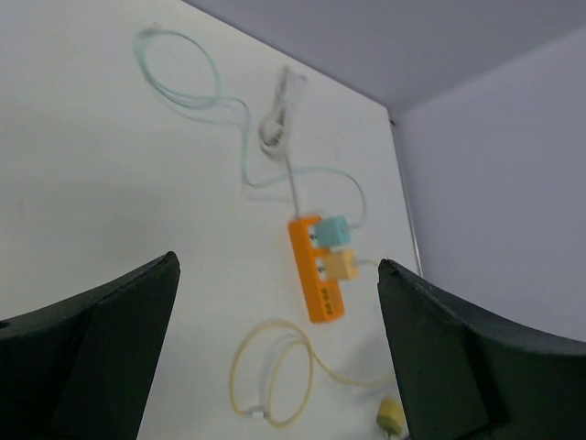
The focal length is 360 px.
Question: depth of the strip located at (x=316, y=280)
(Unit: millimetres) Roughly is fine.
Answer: Its depth is about 526 mm.

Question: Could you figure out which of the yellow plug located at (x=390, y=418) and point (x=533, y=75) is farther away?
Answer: Point (x=533, y=75) is deeper.

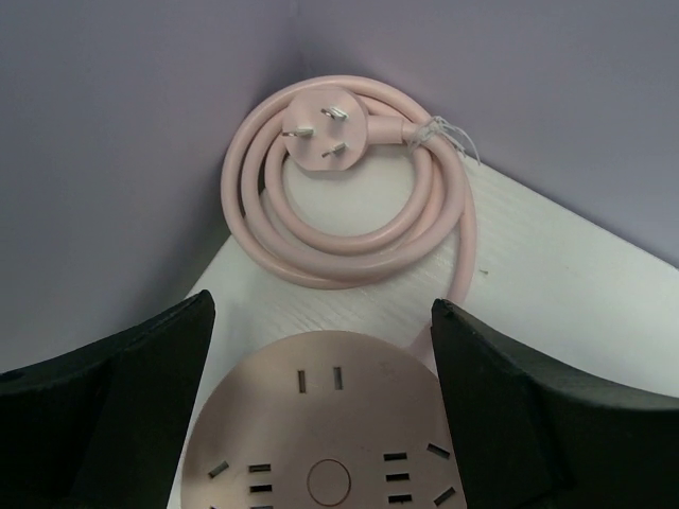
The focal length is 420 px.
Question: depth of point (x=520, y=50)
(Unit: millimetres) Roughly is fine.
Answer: Its depth is about 126 mm.

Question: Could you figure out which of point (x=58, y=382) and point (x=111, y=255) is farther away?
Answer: Point (x=111, y=255) is deeper.

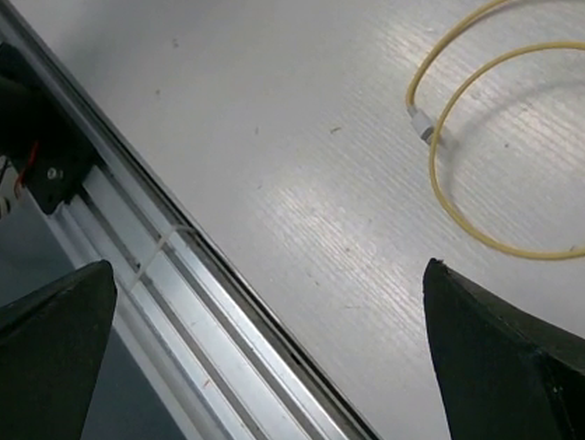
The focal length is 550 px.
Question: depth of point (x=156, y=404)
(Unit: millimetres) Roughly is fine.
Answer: Its depth is about 372 mm.

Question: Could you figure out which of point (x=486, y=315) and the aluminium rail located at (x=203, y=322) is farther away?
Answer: The aluminium rail located at (x=203, y=322) is deeper.

